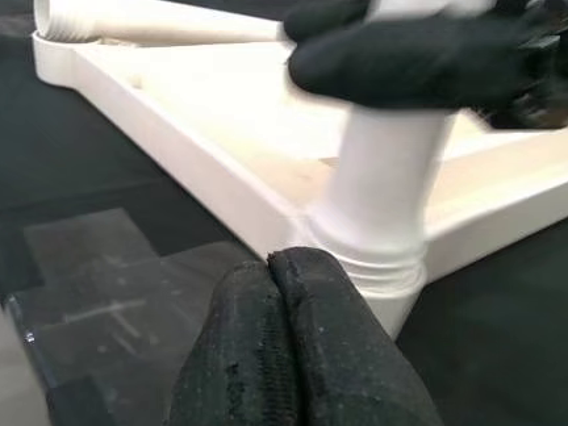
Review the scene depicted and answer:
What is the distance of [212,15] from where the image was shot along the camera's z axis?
0.47 meters

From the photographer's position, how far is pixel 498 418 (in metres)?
0.21

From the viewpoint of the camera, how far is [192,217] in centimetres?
28.7

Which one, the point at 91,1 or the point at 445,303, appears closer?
the point at 445,303

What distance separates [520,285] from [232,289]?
0.25 meters

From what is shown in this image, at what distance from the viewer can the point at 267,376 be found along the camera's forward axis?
6.3 cm

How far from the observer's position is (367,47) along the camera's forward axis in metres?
0.15

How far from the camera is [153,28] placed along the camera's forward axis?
1.425 ft

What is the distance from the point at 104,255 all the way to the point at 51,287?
0.102ft

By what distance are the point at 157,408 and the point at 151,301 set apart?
5.5cm

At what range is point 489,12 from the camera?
16.5cm

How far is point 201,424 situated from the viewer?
0.06m

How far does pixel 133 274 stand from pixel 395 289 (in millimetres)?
117

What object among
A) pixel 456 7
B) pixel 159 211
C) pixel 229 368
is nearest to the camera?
pixel 229 368

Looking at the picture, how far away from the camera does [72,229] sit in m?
0.26

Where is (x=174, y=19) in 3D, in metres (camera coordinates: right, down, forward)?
(-0.093, -0.164, 0.443)

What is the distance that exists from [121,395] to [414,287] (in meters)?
0.12

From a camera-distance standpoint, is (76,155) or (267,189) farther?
(76,155)

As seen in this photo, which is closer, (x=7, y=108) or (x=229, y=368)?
(x=229, y=368)

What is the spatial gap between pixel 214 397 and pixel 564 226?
34.6cm

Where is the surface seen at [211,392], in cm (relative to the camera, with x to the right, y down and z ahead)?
(-0.9, 2.1, 6.2)

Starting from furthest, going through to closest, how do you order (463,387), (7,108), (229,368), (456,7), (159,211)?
(7,108), (159,211), (463,387), (456,7), (229,368)

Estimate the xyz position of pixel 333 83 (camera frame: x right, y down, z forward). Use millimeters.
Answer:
(14, -38, 157)
